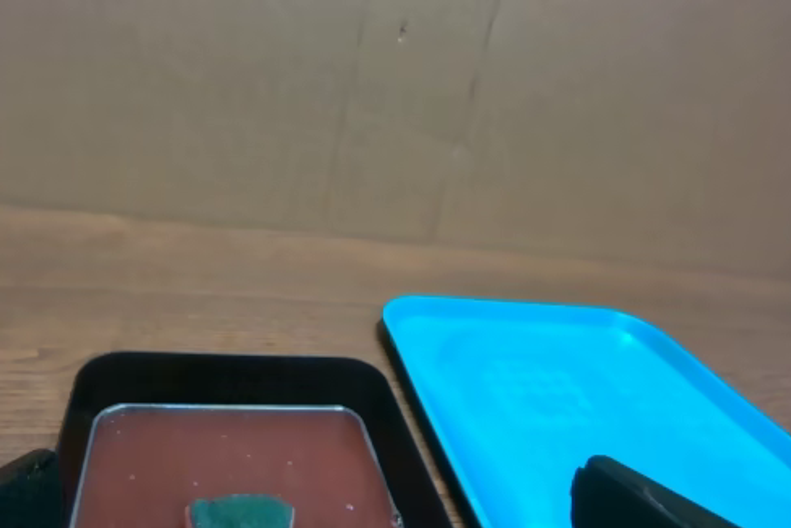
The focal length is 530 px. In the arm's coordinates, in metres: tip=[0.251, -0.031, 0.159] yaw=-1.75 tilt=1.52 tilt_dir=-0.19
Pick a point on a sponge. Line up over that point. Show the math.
Sponge: at (237, 525)
Going straight down, the gripper lands: below the picture
Error right in the picture ≈ -0.011 m
Error up in the picture ≈ 0.096 m
Picture right, in the arm's axes = (cos(yaw), sin(yaw)) = (cos(-1.75), sin(-1.75)) = (-0.178, -0.984)
Picture up, in the arm's axes = (-sin(yaw), cos(yaw)) = (0.984, -0.178)
Move = error right × picture right + error up × picture up = -0.011 × (-0.178, -0.984) + 0.096 × (0.984, -0.178) = (0.096, -0.006) m
Target = tip + move = (0.251, -0.031) + (0.096, -0.006) = (0.347, -0.037) m
Length of the move = √(0.096² + (-0.006)²) = 0.096 m
Already lined up (within 0.02 m)? 0.096 ≥ 0.02, so no
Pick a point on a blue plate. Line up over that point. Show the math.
Blue plate: at (554, 384)
Going straight down, the gripper lands: below the picture
Error right in the picture ≈ 0.233 m
Error up in the picture ≈ 0.284 m
Picture right, in the arm's axes = (cos(yaw), sin(yaw)) = (cos(-1.75), sin(-1.75)) = (-0.178, -0.984)
Picture up, in the arm's axes = (-sin(yaw), cos(yaw)) = (0.984, -0.178)
Move = error right × picture right + error up × picture up = 0.233 × (-0.178, -0.984) + 0.284 × (0.984, -0.178) = (0.238, -0.280) m
Target = tip + move = (0.251, -0.031) + (0.238, -0.280) = (0.489, -0.311) m
Length of the move = √(0.238² + (-0.280)²) = 0.367 m
Already lined up (within 0.02 m)? 0.367 ≥ 0.02, so no
